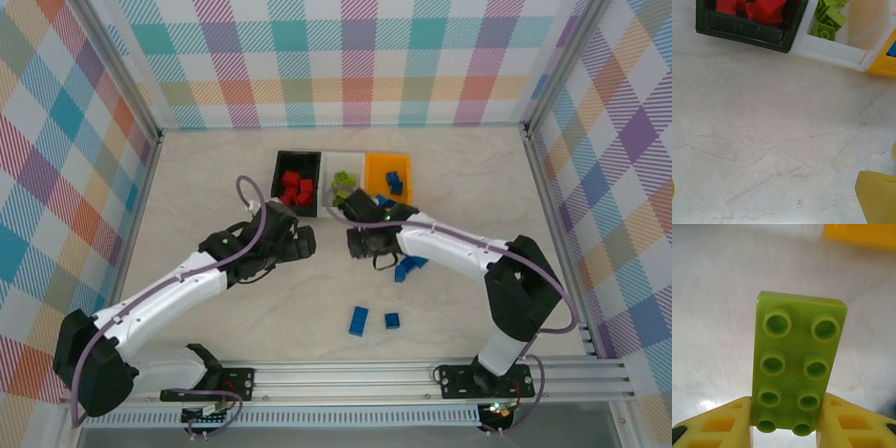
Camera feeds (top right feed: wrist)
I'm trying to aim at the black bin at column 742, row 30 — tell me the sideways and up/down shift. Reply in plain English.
Move 25 mm left and 65 mm up.
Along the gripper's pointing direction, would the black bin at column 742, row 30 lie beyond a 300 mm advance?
No
